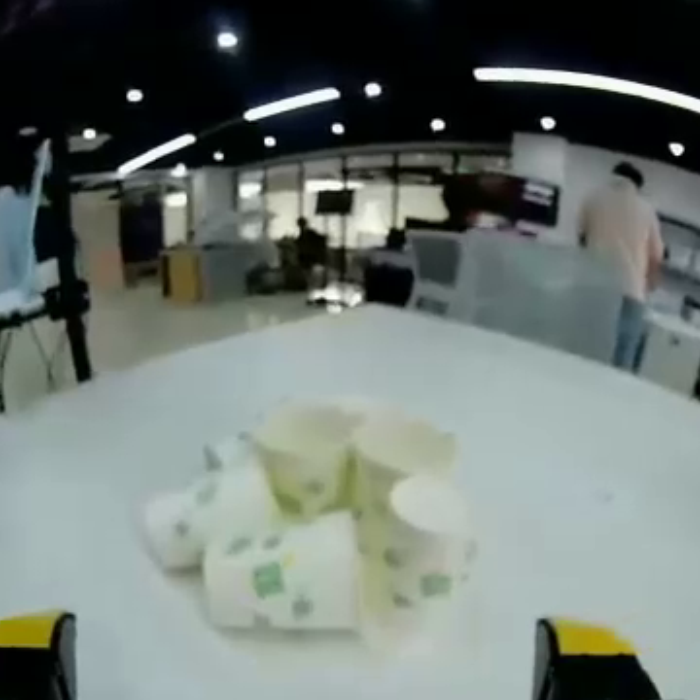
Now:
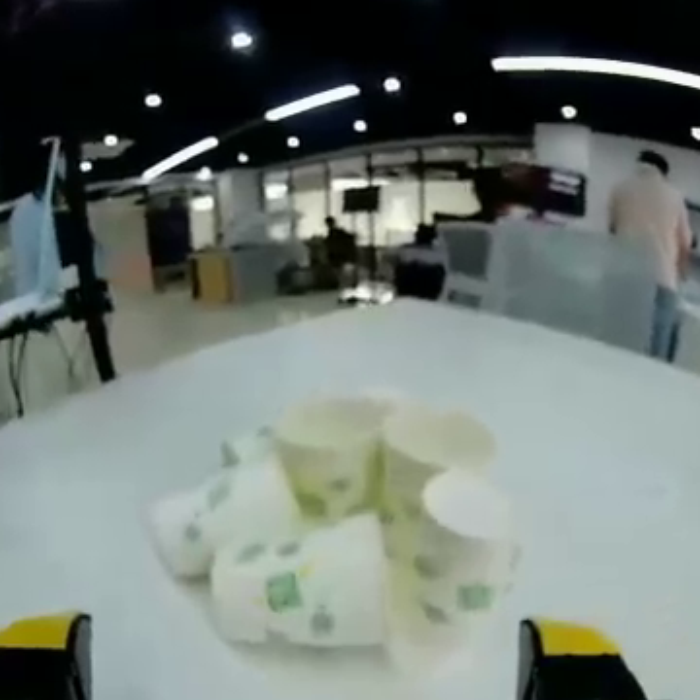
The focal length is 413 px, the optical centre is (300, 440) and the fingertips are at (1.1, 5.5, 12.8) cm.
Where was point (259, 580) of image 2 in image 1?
[246, 571]
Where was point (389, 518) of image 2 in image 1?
[361, 514]
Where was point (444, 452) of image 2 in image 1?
[410, 458]
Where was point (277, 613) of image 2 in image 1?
[262, 600]
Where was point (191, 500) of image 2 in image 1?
[180, 500]
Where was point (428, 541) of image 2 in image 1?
[396, 536]
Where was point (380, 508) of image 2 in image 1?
[352, 507]
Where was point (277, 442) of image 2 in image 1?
[256, 446]
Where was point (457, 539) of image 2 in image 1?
[421, 534]
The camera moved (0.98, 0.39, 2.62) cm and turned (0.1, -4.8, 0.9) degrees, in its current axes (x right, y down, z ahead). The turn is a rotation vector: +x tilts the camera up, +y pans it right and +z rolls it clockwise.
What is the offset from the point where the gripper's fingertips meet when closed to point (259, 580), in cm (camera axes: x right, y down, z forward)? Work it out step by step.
Same point in image 1: (246, 571)
Lens distortion: small
Corrected for the turn = (246, 571) rotated by (-0.1, 4.8, -0.9) degrees = (283, 571)
Parallax in x = 283 - 259 = 24 px
Pixels from centre = 283 - 300 = -17 px
Depth = (focal length · move right - pixels from centre · move ahead) / parallax = (413 · 0.98 - (-17) · 2.62) / 24 = (404.74 - (-44.54)) / 24 = 449.28 / 24 = 18.7 cm
Right of the camera ≈ -1.9 cm
Down from the camera ≈ 6.7 cm
Offset = (right, down, depth) - fingertips = (-1.9, 6.7, 18.7) - (1.1, 5.5, 12.8) = (-3.0, 1.2, 5.9) cm
Is that point where the fingertips would close? no
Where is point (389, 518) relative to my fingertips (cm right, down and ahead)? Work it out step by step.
Same point in image 1: (361, 514)
Lens distortion: small
Corrected for the turn = (361, 514) rotated by (-0.1, 4.8, -0.9) degrees = (398, 515)
Parallax in x = 398 - 389 = 9 px, too small to triangulate
Depth ≈ 24.4 cm
Right of the camera ≈ 5.4 cm
Down from the camera ≈ 4.7 cm
Offset = (right, down, depth) - fingertips = (5.4, 4.7, 24.4) - (1.1, 5.5, 12.8) = (4.3, -0.8, 11.6) cm
Is that point where the fingertips would close? no
